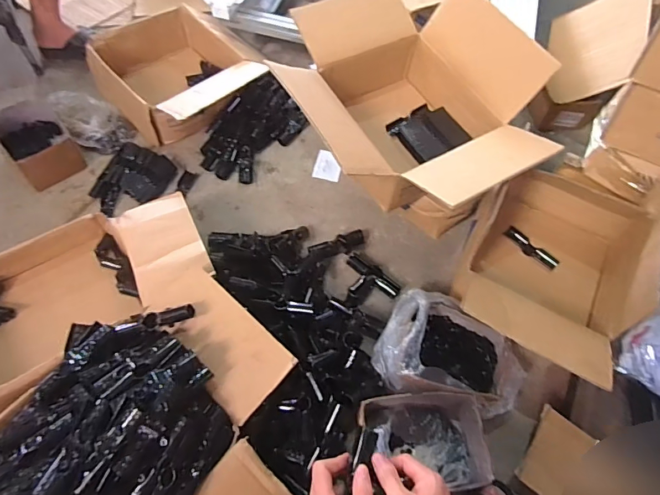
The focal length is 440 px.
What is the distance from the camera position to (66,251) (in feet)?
2.905

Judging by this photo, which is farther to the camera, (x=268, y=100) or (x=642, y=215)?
(x=268, y=100)

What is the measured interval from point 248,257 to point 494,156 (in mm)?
522

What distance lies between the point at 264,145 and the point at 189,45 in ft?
1.523

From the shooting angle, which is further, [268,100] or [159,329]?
[268,100]

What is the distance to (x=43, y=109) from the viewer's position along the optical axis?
1.172 metres

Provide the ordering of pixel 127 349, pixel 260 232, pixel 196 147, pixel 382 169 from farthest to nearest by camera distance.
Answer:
pixel 196 147 > pixel 260 232 > pixel 382 169 > pixel 127 349

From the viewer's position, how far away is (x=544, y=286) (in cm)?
95.0

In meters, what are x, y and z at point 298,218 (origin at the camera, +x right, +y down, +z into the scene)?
(-0.075, -0.070, 1.057)

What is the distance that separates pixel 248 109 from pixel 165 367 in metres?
0.715

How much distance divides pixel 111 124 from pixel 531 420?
1.173 meters

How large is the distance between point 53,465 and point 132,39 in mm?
1088

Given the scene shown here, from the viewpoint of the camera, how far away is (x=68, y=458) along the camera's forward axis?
561mm

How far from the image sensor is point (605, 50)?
1.124 m

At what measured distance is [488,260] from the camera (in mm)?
992

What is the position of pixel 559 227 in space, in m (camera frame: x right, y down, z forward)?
(0.538, -0.046, 1.032)

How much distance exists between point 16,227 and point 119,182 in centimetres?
24.6

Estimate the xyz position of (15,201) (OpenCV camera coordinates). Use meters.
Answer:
(-0.739, -0.107, 1.036)

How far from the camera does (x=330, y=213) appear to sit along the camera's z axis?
107.0cm

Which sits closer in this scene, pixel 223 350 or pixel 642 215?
pixel 223 350

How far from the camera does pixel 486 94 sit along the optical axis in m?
0.901

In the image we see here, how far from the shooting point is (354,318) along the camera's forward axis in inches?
35.46

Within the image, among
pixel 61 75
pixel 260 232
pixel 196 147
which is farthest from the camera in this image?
pixel 61 75
